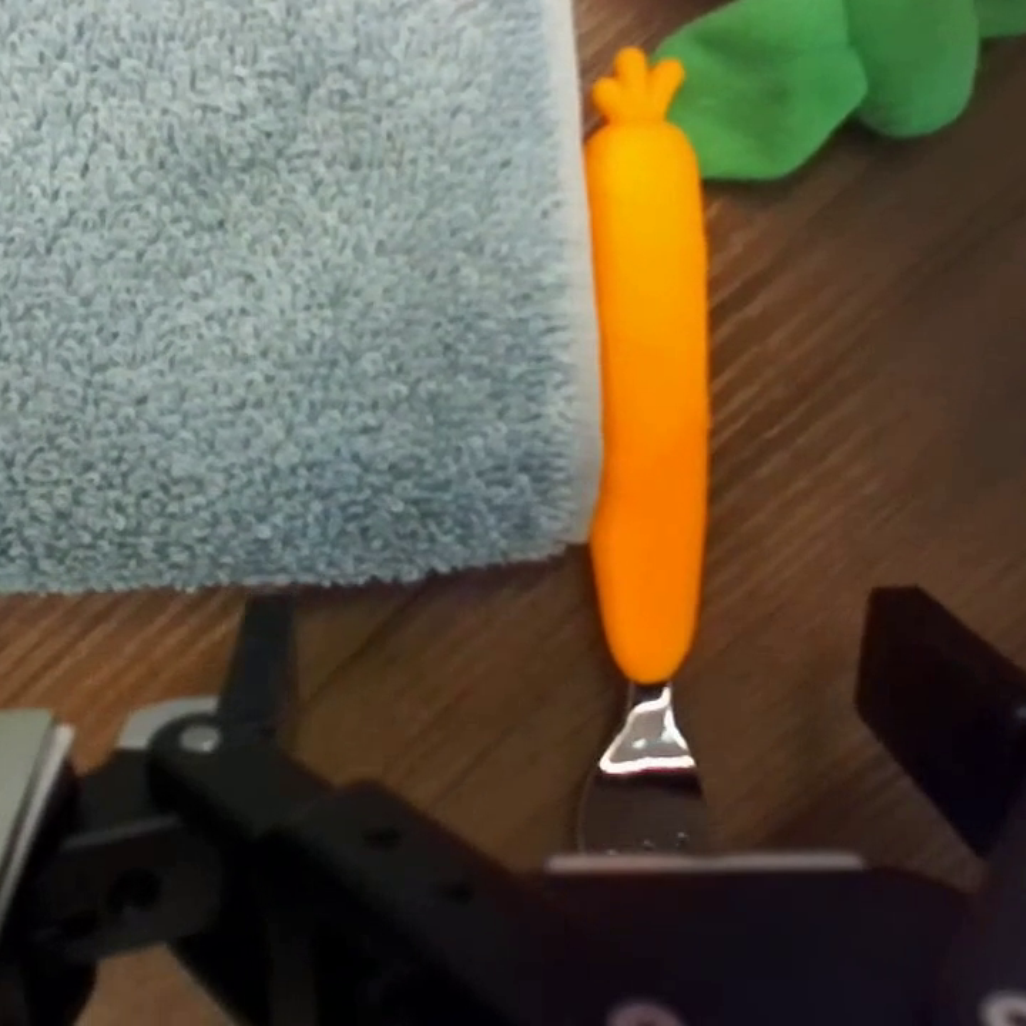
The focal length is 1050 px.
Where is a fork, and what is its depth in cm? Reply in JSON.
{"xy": [651, 399], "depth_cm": 16.9}
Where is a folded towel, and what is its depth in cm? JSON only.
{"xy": [34, 287], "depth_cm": 15.7}
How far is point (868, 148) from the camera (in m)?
0.18
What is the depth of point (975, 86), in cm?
17.8
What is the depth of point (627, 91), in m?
0.17
